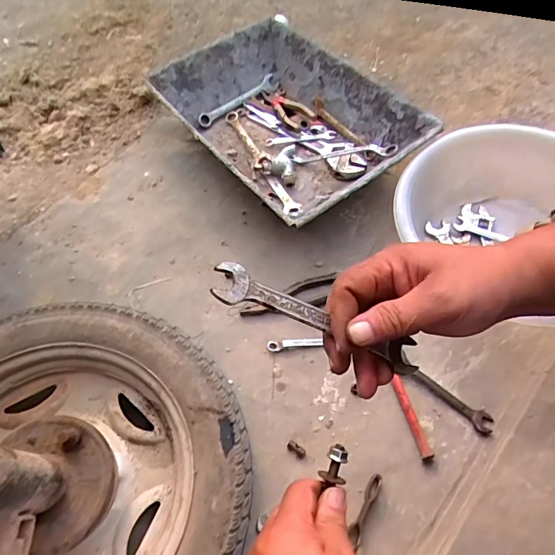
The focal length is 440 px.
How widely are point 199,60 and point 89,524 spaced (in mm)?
820

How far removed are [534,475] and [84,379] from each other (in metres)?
0.586

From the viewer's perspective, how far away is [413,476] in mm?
560

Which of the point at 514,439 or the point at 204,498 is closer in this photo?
the point at 204,498

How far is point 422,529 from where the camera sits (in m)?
0.533

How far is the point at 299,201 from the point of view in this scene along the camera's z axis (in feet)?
2.648

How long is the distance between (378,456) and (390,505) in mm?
57

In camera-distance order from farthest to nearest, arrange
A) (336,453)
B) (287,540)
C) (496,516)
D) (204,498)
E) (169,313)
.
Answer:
(169,313), (496,516), (204,498), (336,453), (287,540)

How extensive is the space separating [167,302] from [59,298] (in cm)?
18.1

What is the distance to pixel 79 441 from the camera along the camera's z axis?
19.62 inches

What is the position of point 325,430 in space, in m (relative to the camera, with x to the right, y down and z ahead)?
(0.063, 0.204, 0.587)

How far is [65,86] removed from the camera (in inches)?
40.39

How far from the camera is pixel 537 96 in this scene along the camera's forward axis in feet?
2.707

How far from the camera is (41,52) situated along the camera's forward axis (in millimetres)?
1073

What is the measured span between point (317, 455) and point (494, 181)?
52.6 centimetres

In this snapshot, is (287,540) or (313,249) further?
(313,249)

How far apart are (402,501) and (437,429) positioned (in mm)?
101

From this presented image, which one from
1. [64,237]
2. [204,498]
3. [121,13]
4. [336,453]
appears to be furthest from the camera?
[121,13]

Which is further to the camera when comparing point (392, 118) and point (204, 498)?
point (392, 118)

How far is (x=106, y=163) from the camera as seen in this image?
88.3 cm

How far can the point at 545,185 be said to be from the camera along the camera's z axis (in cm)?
74.7

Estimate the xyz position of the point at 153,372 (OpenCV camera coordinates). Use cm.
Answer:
(-15.4, 11.9, 54.8)

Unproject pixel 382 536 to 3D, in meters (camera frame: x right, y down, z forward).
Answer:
(0.127, 0.313, 0.532)
